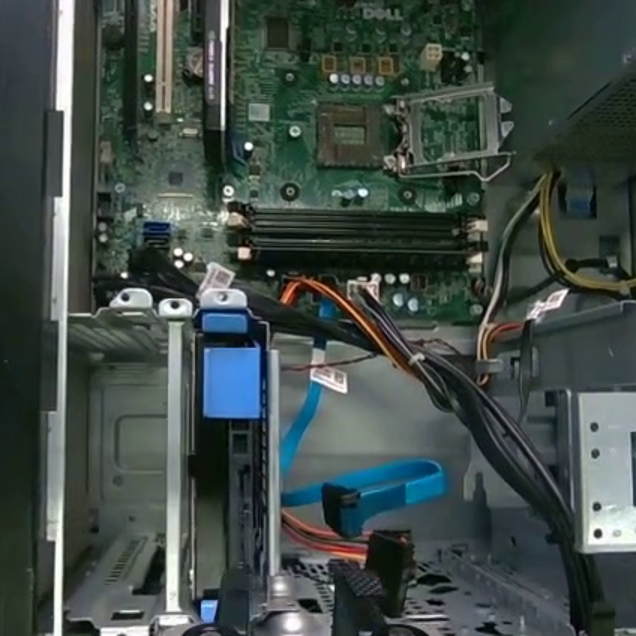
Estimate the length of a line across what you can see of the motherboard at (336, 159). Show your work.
Physical size ≈ 25.0 cm
Edge pixels: (98, 155), (506, 162)
Size in the image = sqrt((506 - 98)^2 + (162 - 155)^2) = 408 px
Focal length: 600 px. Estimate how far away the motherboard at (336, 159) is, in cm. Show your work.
Depth = focal length * physical size / size in the image = 600 * 25.0 / 408 = 36.8 cm
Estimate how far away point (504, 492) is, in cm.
32.5
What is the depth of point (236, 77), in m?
0.376
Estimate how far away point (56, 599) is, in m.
0.203
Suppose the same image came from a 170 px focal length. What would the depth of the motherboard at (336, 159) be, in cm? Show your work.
Depth = focal length * physical size / size in the image = 170 * 25.0 / 408 = 10.4 cm
